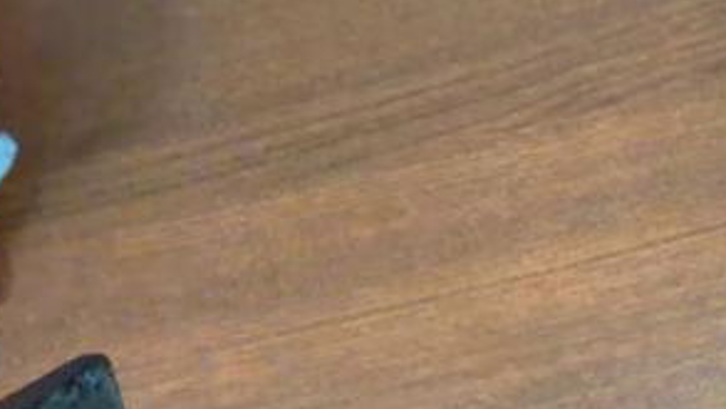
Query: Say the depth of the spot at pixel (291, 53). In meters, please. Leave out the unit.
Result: 0.357
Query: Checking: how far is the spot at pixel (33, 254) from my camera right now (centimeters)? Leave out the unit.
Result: 35.2
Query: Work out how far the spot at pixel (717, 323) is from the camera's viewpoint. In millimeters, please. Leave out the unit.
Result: 302
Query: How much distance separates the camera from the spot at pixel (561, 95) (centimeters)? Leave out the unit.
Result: 33.4
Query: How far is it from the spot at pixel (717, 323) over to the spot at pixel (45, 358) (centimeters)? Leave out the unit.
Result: 25.8
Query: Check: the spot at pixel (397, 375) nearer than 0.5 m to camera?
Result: Yes.
